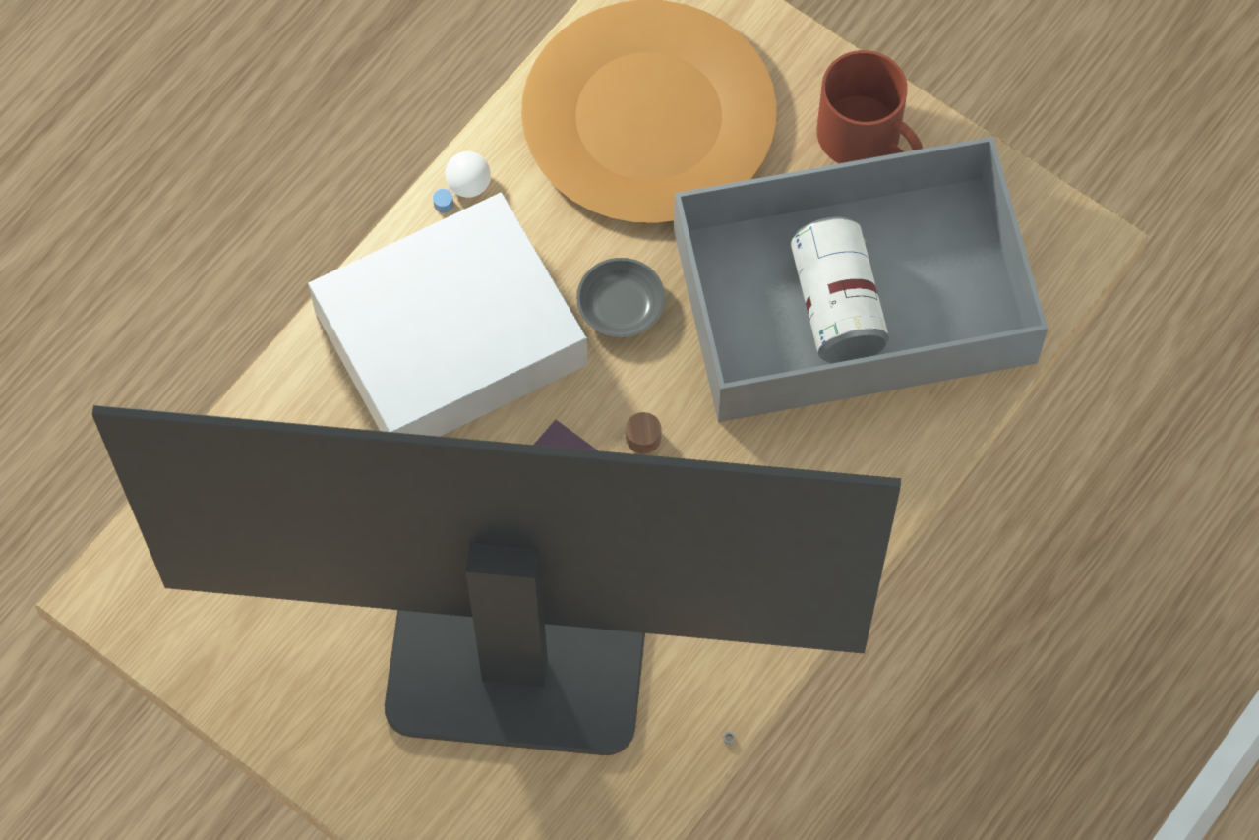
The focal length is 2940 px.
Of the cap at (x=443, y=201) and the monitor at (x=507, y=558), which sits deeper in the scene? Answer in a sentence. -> My answer is the cap.
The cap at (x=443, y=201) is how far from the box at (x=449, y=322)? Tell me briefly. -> About 0.15 meters.
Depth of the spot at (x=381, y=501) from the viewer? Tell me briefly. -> Roughly 2.28 meters.
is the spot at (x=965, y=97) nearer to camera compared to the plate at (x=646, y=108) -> No
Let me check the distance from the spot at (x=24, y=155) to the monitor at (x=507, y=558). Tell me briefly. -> 1.62 meters or so.
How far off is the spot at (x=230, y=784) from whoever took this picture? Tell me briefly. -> Somewhere near 3.41 meters.
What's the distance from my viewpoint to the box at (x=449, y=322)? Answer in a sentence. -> The box at (x=449, y=322) sits about 2.66 meters away.
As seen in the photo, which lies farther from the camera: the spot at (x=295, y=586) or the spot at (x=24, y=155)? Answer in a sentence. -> The more distant is the spot at (x=24, y=155).
